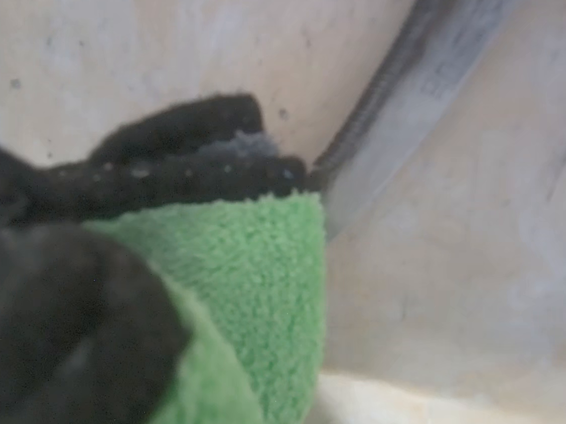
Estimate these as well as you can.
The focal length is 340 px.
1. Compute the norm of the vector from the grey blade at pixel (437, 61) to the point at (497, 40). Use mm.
10 mm.
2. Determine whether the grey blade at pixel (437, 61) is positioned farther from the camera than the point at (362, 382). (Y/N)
N.
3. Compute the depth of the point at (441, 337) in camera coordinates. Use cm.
9.4 cm.
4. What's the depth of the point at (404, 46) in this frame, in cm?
7.3 cm.
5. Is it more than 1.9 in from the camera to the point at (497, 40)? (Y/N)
Y.
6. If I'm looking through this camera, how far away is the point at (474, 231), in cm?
8.4 cm.
